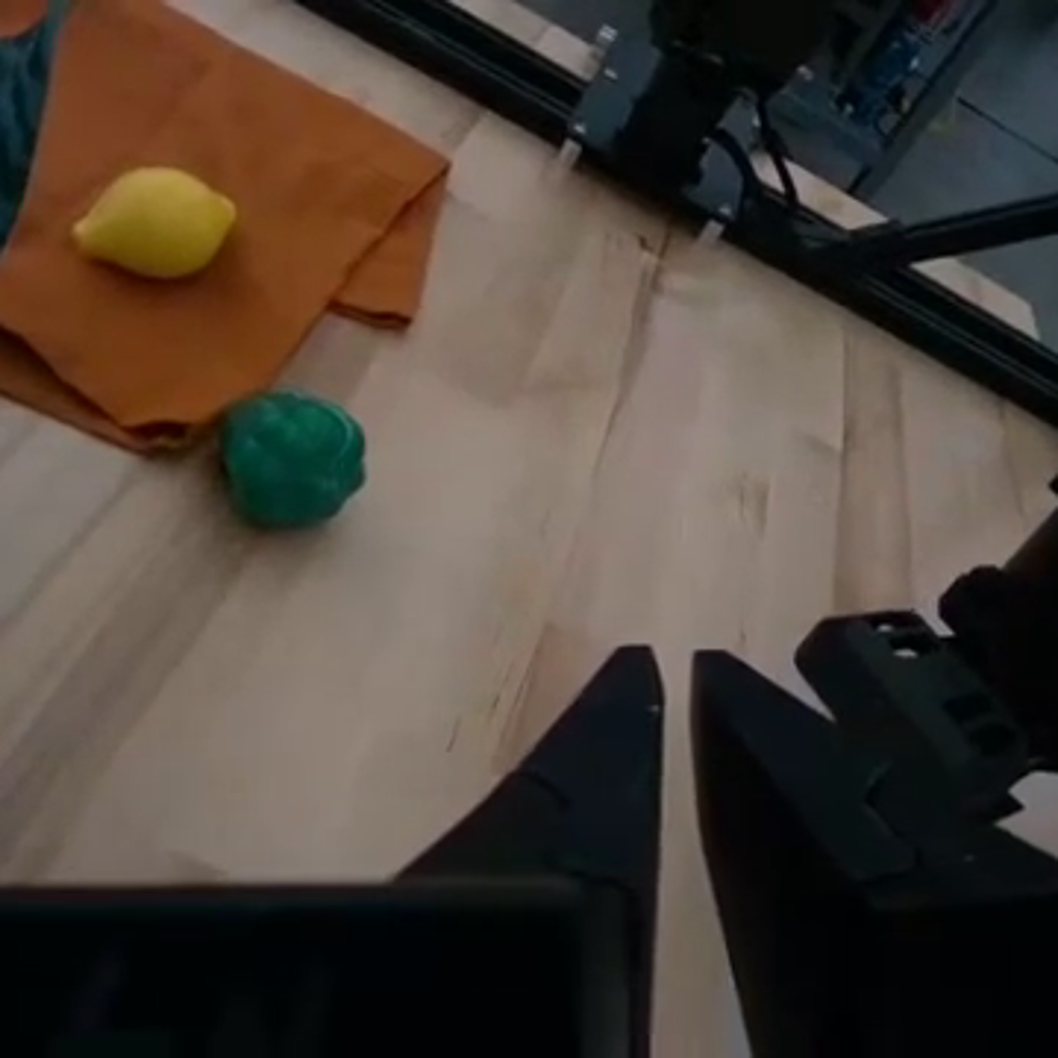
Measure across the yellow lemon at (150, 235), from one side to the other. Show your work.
Actual size ≈ 4.5 cm
Edge pixels: (137, 276), (173, 170)
Apparent size = √((173 − 137)² + (276 − 170)²) = 112 px
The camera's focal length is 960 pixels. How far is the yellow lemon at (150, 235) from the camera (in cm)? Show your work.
Distance from the camera = focal length × actual size ÷ apparent size = 960 × 4.5 ÷ 112 = 38.6 cm
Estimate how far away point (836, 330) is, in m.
0.643
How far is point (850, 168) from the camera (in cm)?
283.6
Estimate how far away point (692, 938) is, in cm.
32.4
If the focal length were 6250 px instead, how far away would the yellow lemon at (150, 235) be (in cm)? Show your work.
Distance from the camera = focal length × actual size ÷ apparent size = 6250 × 4.5 ÷ 112 = 251.1 cm
